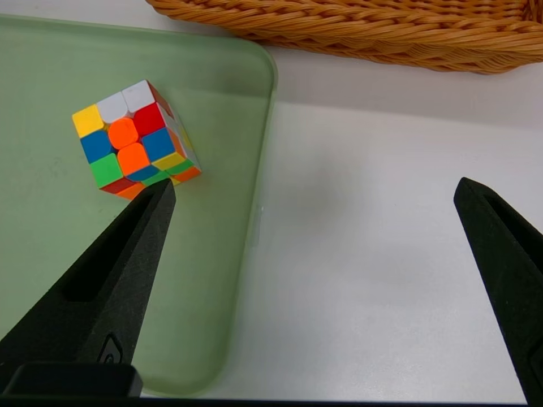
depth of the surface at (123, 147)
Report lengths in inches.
Around 9.2 in.
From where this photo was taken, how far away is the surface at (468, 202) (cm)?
10.9 cm or so.
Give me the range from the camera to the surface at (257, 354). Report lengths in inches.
Approximately 10.3 in.
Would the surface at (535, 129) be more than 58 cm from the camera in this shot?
nope
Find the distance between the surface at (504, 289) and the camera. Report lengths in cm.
Maybe 8.8 cm.
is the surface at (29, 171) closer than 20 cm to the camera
nope
